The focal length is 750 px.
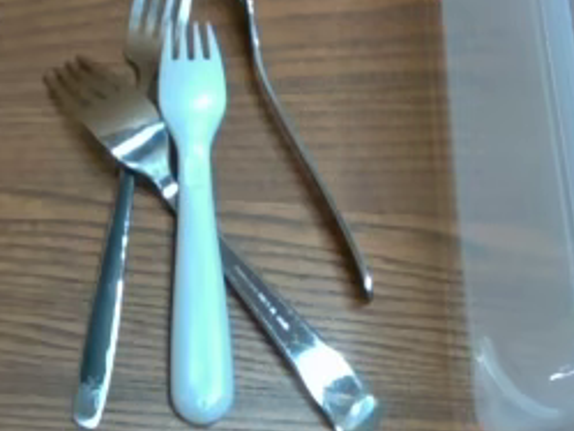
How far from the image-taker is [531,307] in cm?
24.8

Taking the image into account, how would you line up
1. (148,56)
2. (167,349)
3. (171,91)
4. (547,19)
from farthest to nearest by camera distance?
(148,56) → (171,91) → (167,349) → (547,19)

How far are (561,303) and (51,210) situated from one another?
0.586 feet

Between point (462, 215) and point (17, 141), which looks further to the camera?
point (462, 215)

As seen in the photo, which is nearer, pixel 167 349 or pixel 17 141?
pixel 167 349

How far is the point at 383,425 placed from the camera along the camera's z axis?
0.886ft

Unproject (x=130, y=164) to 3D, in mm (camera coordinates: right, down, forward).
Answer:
(-60, -19, 283)

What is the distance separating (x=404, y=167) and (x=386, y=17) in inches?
3.04

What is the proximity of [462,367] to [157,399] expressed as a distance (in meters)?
0.115

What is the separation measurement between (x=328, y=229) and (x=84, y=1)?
0.145 metres

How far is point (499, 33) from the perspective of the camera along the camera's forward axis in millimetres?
289

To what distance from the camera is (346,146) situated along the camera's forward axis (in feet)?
1.050

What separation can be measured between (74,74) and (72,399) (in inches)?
5.28

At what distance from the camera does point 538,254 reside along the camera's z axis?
0.782 ft

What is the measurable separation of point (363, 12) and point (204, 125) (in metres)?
0.109

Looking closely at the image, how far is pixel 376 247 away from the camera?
302mm

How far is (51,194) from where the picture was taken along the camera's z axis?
0.925ft

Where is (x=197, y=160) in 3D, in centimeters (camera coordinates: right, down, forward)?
(-3.5, -2.1, 28.5)

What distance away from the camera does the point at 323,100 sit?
1.076 ft

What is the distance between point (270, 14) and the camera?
1.125 ft

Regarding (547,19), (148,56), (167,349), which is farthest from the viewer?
(148,56)

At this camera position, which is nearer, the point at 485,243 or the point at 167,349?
the point at 167,349

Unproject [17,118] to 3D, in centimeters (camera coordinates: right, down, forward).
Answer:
(-10.8, -3.9, 29.3)
